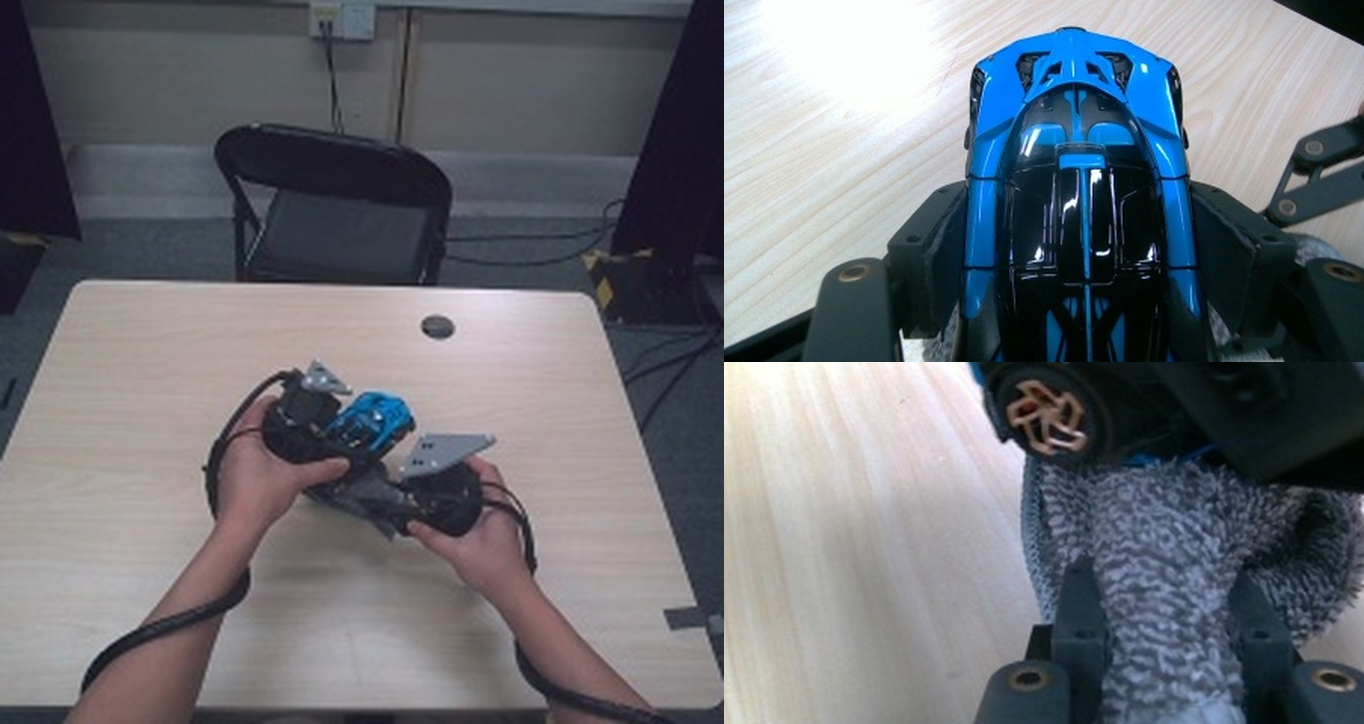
Judge whether the bunched grey terry cloth at x=1195, y=558 lies more than 7 in away from the camera.
No
If I'm looking through this camera, how far away is the spot at pixel x=808, y=553? Report lengths in inches.
8.0 in
checking depth order, the spot at pixel x=1140, y=532 or the spot at pixel x=725, y=534 nearer the camera?
The spot at pixel x=1140, y=532
Of the two, the spot at pixel x=1239, y=613 and the spot at pixel x=892, y=625, which is closest to the camera?
The spot at pixel x=1239, y=613
From where the camera is, is the spot at pixel x=899, y=516 the more distant one compared to the spot at pixel x=750, y=388?
No
distance from the bunched grey terry cloth at x=1195, y=558 to the spot at pixel x=725, y=534? Report lengths in inches.
7.9 in
distance from the spot at pixel x=750, y=388 to the spot at pixel x=1239, y=613? Report lengths in inches.
11.0 in
